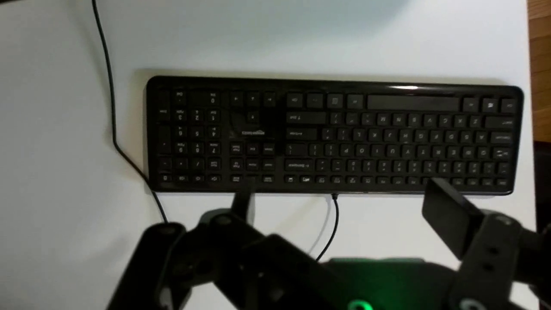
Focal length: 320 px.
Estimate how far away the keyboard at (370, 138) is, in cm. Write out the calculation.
Actual size ≈ 45.2 cm
Edge pixels: (147, 133), (518, 142)
Size in pixels = √((518 − 147)² + (142 − 133)²) = 371 px
Distance from the camera = focal length × actual size / size in pixels = 320 × 45.2 / 371 = 39.0 cm
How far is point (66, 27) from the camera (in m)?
0.356
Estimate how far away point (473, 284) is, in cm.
7.6
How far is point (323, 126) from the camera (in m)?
0.379
